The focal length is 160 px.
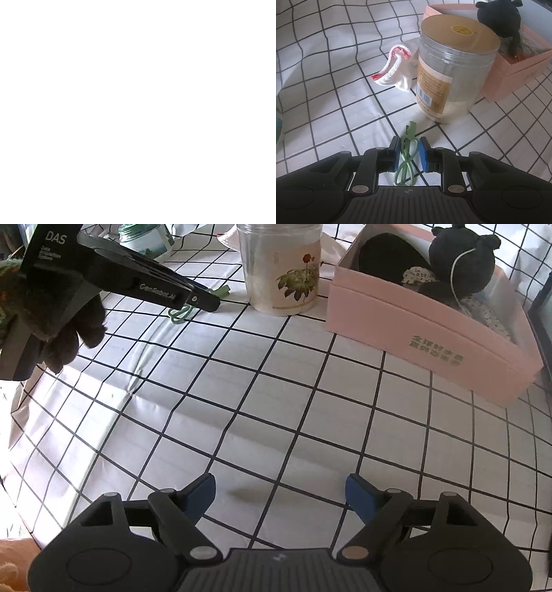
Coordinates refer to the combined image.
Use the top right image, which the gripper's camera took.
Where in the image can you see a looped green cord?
(406, 161)

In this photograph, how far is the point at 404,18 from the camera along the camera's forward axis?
276mm

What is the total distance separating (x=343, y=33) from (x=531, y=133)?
0.307 m

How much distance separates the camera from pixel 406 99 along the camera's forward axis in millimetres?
198

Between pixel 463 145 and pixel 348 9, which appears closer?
pixel 463 145

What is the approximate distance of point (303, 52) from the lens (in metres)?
0.202

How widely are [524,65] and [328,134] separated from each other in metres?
0.260

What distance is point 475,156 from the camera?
0.088m

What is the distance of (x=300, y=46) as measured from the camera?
0.196 meters

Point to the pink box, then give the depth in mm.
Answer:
(516,72), 173 mm

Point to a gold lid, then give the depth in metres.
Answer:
[460,35], 0.118 metres

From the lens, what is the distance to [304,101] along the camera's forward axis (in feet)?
0.627

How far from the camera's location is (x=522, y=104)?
7.79 inches

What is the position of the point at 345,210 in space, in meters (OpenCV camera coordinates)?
(-0.025, 0.036, 0.048)

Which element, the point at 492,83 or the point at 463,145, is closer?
the point at 463,145

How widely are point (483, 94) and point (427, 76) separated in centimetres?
10.3

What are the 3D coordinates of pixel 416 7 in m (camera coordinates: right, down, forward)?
(0.006, -0.216, 0.286)

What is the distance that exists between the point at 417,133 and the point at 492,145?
3.39 inches

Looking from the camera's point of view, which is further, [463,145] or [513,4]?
[513,4]

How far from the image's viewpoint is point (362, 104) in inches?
7.56
